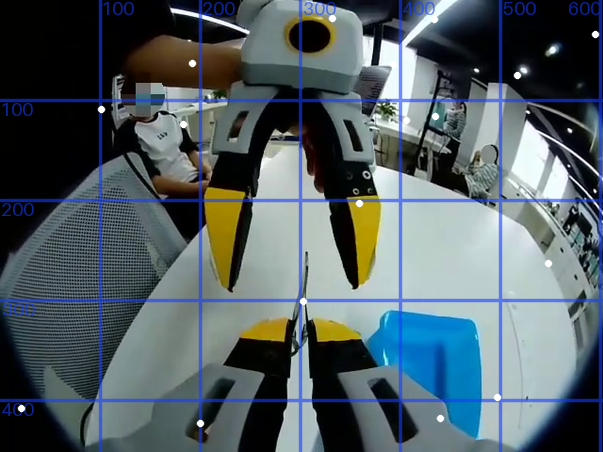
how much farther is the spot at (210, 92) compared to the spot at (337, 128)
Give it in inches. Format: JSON {"result_in": 108.1}
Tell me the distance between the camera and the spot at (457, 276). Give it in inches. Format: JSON {"result_in": 10.1}
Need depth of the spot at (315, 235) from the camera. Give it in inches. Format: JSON {"result_in": 11.8}
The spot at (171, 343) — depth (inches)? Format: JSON {"result_in": 5.8}
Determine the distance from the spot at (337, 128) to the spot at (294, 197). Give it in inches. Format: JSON {"result_in": 10.8}
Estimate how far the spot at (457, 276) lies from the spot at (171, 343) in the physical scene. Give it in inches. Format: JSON {"result_in": 16.3}
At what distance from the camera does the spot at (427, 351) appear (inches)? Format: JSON {"result_in": 6.4}
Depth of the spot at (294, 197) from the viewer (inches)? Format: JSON {"result_in": 15.0}
